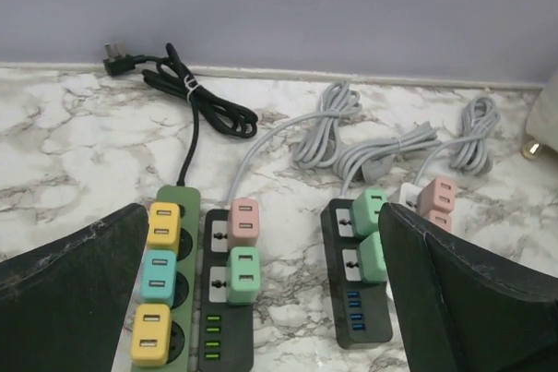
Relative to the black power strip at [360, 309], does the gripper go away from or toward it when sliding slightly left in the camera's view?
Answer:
away from
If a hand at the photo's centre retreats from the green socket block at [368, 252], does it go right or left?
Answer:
left
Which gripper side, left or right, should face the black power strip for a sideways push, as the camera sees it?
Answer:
right
